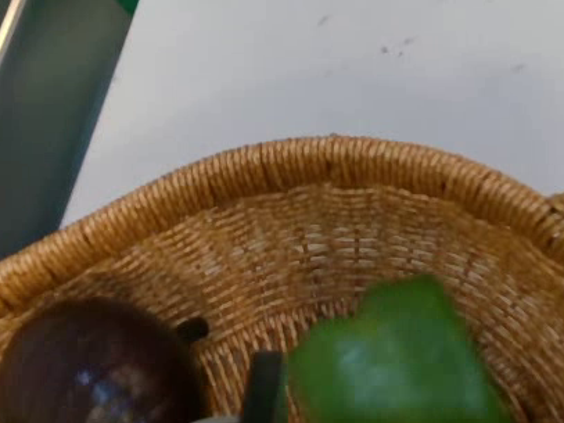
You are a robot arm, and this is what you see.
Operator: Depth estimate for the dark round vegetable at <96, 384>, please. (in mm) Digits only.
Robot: 289
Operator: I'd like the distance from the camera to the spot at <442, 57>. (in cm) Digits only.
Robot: 40.3
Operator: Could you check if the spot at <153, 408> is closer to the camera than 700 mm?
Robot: Yes.
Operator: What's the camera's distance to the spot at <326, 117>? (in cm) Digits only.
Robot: 40.8
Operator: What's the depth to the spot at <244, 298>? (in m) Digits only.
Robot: 0.350
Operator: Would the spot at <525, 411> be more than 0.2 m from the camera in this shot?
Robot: Yes.
